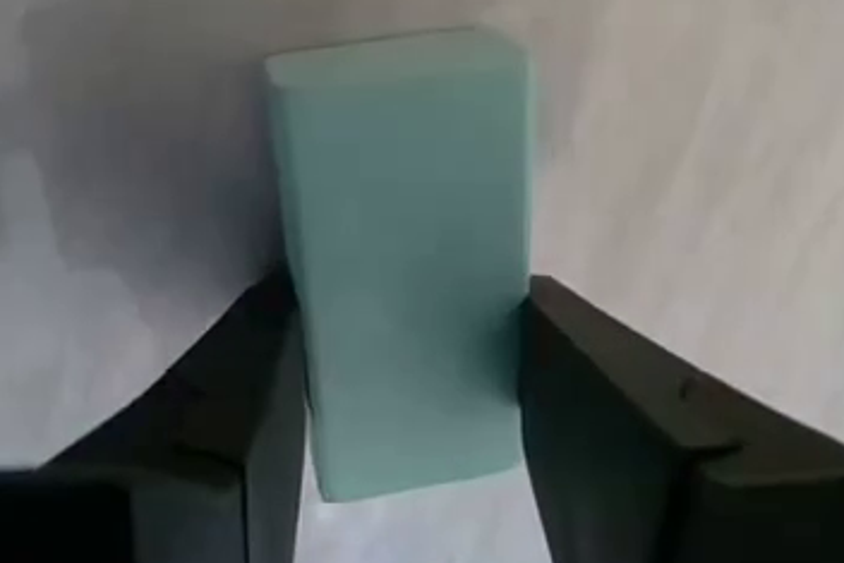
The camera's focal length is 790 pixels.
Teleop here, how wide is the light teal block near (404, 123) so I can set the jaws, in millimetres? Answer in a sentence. The breadth of the light teal block near (404, 123) is about 27 millimeters.
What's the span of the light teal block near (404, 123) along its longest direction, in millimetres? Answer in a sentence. In real life, the light teal block near (404, 123) is about 58 millimeters long.
